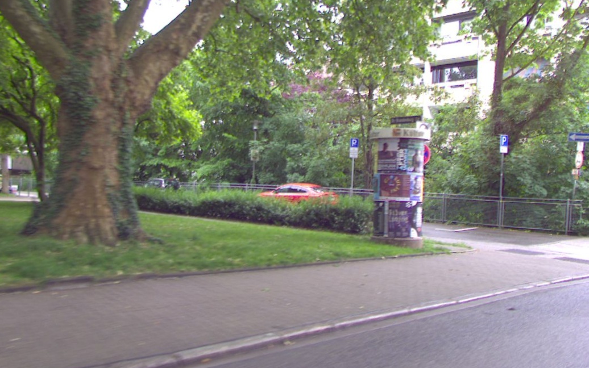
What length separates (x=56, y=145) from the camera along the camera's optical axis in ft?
31.2

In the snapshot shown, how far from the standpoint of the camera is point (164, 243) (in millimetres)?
10051

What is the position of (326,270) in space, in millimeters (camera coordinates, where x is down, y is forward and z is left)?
(1445, 9837, -546)

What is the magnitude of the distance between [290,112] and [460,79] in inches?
575

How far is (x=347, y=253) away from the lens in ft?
37.7

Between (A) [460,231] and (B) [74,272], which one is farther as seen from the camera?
(A) [460,231]

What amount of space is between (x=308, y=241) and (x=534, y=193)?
1482 cm

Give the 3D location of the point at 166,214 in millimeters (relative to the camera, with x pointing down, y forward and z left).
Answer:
(1124, 20949, 4829)

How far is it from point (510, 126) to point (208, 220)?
479 inches

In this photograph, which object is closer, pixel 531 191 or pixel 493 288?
pixel 493 288

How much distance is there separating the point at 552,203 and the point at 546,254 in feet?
37.9

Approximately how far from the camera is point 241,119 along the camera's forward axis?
3669 centimetres

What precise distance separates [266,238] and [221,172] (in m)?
21.7

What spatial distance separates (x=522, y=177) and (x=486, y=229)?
134 inches

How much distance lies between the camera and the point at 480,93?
130 feet

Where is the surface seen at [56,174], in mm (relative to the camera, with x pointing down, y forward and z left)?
(-169, 9428, 4103)

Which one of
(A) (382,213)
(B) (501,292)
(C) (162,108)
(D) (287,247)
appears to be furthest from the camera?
(C) (162,108)

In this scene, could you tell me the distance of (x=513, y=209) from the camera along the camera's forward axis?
25.6m

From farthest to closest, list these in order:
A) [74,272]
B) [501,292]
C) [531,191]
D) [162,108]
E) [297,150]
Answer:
[297,150] > [162,108] > [531,191] > [501,292] > [74,272]

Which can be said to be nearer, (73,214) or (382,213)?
(73,214)

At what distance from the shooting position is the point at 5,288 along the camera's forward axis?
21.7 ft

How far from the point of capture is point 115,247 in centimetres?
914

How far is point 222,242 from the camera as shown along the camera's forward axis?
35.4 feet
